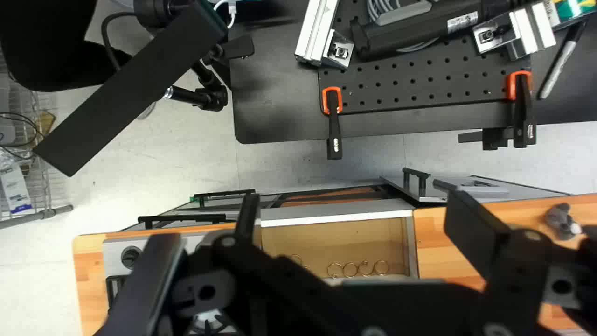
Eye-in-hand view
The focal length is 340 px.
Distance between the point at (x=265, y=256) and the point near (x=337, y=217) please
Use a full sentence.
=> The estimated distance from the point near (x=337, y=217) to the point at (x=265, y=256) is 0.656 m.
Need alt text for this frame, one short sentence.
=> Top-down view of a robot gripper over a toy kitchen unit, beside a dark table with clamps.
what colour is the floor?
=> The floor is white or off-white.
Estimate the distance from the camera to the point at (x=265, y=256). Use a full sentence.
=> In camera coordinates, the point at (x=265, y=256) has a depth of 0.100 m.
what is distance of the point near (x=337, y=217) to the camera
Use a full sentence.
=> The point near (x=337, y=217) has a depth from the camera of 0.744 m.
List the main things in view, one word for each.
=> Gripper, clamps, table, drawer, rings, countertop, chair, floor
